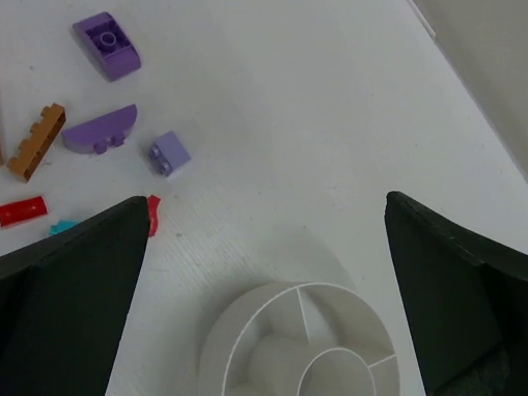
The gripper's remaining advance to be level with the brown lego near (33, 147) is 12 cm.
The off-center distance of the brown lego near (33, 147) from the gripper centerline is 19 cm left.
